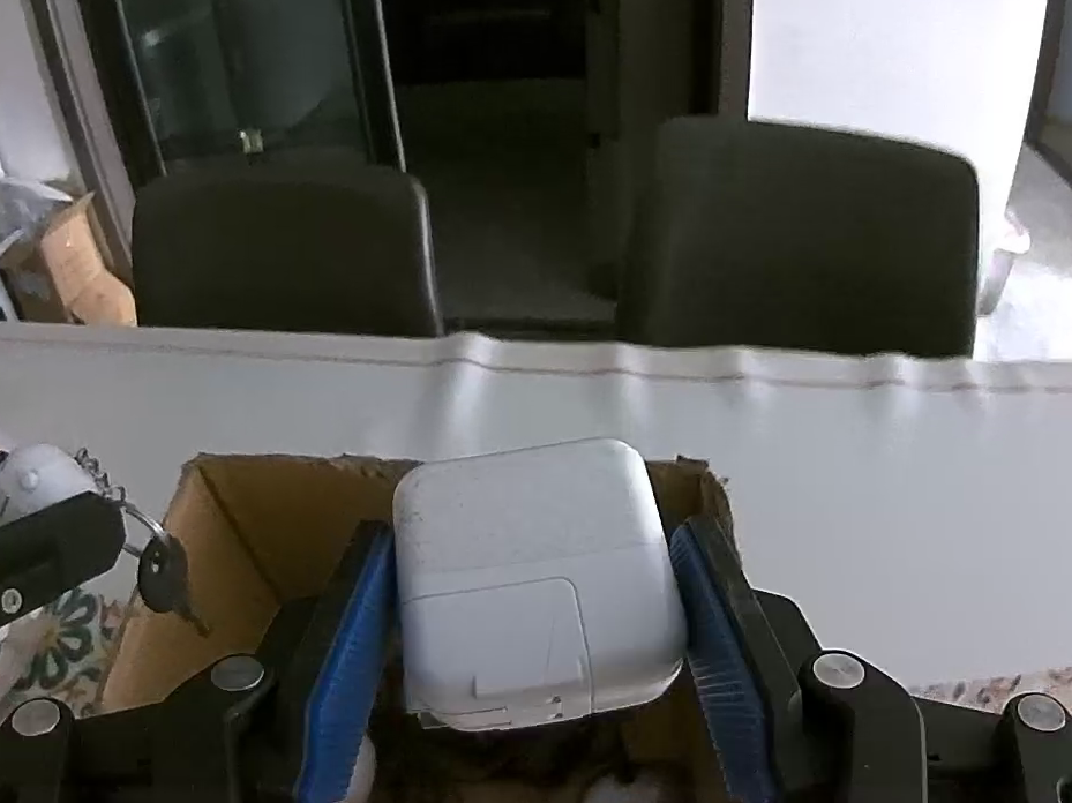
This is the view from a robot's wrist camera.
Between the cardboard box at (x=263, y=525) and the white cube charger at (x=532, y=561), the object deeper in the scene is the cardboard box.
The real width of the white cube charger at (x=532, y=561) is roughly 42 mm.
